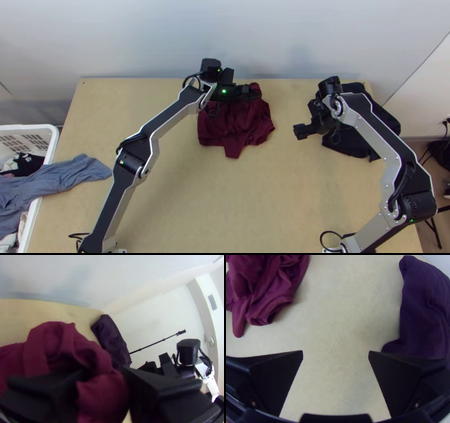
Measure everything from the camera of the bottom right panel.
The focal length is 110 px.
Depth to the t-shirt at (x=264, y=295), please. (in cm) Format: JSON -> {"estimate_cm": 15.2}
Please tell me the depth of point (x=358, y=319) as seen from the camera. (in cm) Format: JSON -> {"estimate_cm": 18.2}
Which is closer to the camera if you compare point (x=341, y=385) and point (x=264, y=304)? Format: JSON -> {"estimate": "point (x=264, y=304)"}
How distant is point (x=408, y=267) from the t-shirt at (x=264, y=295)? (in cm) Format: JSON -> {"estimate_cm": 28.3}
